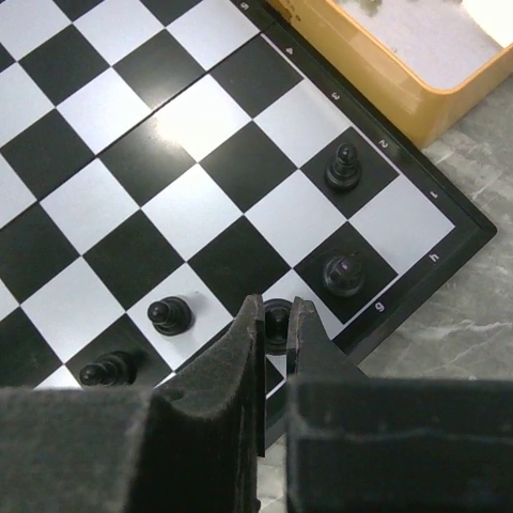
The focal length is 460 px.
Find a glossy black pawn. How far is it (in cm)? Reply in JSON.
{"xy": [170, 315], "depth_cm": 17.7}
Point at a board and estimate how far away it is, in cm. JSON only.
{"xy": [92, 141], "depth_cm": 20.6}
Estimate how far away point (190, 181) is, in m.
0.202
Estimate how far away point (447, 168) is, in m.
0.222
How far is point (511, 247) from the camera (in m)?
0.213
